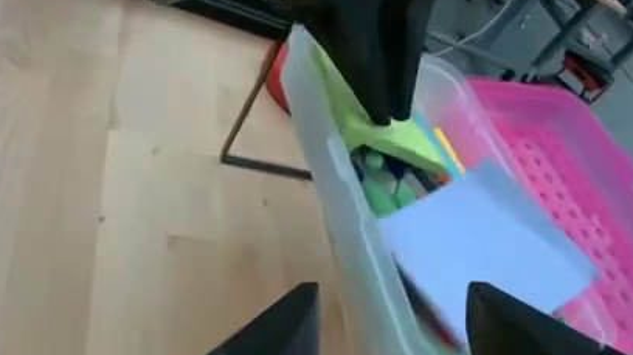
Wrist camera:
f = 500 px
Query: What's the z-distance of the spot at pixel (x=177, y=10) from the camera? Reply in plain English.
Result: I'd estimate 22.6 inches.
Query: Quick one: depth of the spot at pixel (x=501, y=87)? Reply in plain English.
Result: 15.3 inches, roughly.
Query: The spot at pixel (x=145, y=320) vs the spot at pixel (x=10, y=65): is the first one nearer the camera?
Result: yes
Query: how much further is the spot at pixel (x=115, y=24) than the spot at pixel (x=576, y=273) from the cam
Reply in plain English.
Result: The spot at pixel (x=115, y=24) sits 11.6 inches further back.
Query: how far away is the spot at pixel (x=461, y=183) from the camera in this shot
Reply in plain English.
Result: It's about 9.5 inches away.
